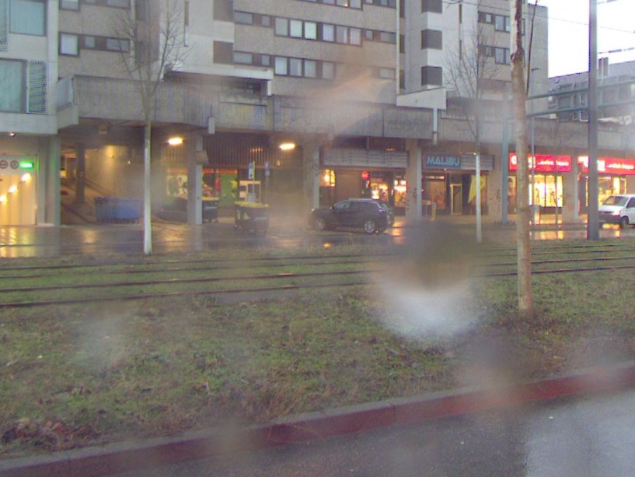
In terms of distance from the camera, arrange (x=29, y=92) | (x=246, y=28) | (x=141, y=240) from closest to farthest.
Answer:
(x=141, y=240)
(x=29, y=92)
(x=246, y=28)

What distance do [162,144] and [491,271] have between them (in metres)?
35.5

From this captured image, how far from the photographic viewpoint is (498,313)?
25.3ft

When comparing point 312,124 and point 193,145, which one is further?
point 193,145

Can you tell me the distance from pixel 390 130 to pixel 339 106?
3.69m

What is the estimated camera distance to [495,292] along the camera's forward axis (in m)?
9.72

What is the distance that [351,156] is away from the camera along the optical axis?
45.4m

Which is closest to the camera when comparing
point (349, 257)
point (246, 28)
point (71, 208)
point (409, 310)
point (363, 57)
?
point (409, 310)

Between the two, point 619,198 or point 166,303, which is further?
point 619,198

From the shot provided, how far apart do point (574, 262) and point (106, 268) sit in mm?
8013

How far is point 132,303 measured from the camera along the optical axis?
27.5ft

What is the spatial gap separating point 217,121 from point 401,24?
89.8ft

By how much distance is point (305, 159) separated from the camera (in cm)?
4414

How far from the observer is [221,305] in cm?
838

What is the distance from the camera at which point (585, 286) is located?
10.4m

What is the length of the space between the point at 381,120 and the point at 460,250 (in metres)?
28.6

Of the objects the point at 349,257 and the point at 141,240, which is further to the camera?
the point at 141,240

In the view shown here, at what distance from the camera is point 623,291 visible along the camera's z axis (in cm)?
1007

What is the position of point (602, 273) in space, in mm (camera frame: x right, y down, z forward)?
(4537, 520, 12343)

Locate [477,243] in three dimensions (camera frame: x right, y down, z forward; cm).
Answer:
(390, 10, 1883)

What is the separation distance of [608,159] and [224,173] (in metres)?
29.4

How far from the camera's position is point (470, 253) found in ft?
52.0

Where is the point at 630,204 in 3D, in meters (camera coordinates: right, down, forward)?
(18.91, -2.01, 46.54)
